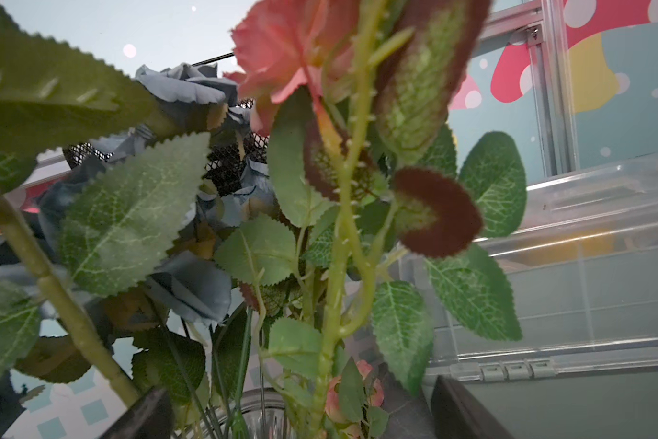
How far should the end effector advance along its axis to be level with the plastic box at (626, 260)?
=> 15.9 centimetres.
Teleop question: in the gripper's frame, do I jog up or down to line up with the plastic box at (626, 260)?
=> Down.
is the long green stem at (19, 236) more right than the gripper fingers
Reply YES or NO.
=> NO.
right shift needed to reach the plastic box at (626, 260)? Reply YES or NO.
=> YES.
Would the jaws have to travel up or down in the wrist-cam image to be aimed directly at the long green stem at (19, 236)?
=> Up.
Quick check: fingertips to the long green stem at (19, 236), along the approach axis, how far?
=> 1.0 centimetres.
